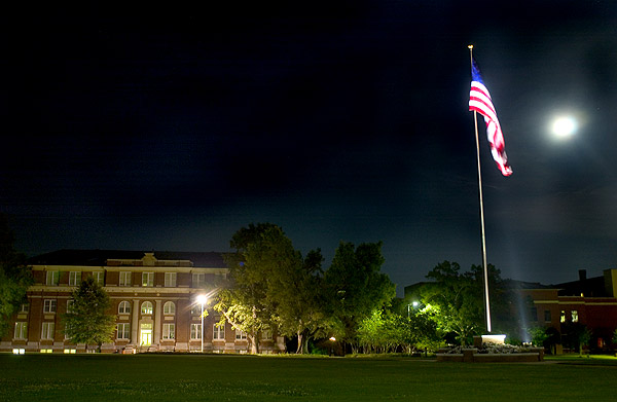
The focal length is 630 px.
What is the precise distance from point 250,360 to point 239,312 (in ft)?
73.9

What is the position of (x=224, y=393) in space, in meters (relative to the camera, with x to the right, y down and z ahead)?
(-2.10, 4.83, 15.91)

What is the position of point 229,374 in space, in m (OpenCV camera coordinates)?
(-3.00, 6.63, 24.19)

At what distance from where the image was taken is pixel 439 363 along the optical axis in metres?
34.2

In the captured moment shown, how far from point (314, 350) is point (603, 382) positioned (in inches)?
1900

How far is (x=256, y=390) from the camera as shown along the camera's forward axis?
16734mm

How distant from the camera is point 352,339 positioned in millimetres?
59219

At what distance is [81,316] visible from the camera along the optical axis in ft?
262

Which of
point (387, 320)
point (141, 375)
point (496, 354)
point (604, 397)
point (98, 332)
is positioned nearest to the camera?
point (604, 397)

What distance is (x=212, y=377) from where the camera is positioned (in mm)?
22141

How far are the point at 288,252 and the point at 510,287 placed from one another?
22.9m

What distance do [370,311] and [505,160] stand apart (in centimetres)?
2661

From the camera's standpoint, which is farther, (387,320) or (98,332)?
(98,332)

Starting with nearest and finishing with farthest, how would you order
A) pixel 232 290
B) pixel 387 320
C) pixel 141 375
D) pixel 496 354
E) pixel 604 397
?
pixel 604 397, pixel 141 375, pixel 496 354, pixel 387 320, pixel 232 290

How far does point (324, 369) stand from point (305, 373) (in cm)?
347

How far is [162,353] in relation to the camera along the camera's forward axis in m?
64.2

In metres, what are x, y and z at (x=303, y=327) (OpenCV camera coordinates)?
(-0.42, 11.58, 58.00)

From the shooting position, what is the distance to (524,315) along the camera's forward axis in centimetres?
6850

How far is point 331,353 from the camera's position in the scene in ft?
215

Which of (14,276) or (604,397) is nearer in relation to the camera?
(604,397)

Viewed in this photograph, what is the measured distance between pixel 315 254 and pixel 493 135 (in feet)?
99.9

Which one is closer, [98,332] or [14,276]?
[14,276]

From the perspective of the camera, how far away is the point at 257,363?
3603 cm
